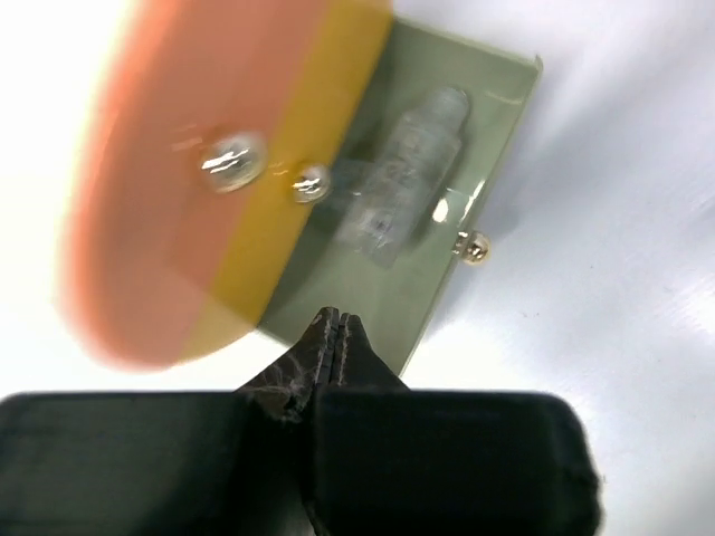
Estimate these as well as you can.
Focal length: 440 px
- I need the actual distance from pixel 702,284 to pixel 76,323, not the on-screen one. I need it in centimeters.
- approx. 37.0 centimeters
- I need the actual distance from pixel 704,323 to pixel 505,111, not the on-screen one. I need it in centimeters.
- approx. 21.4 centimeters
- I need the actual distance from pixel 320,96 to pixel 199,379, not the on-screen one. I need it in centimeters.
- approx. 30.6 centimeters
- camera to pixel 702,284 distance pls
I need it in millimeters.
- approx. 303 millimeters
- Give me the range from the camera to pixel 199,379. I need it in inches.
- approx. 16.2 inches
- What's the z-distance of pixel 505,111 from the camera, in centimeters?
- approx. 24.2 centimeters
